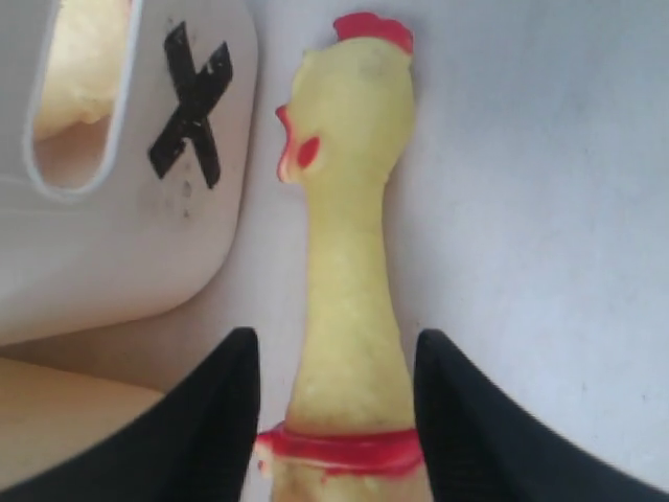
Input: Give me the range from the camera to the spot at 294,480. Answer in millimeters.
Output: The z-distance from the camera to the spot at 294,480 is 134 mm.
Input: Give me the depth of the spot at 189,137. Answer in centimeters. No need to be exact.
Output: The spot at 189,137 is at a depth of 17 cm.
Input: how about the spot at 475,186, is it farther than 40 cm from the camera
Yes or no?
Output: No.
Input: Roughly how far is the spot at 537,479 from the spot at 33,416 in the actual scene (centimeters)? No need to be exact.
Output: From the spot at 537,479 to the spot at 33,416 it is 15 cm.
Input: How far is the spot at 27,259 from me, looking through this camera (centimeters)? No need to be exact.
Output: The spot at 27,259 has a depth from the camera of 12 cm.
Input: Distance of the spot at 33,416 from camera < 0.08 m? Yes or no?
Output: No.
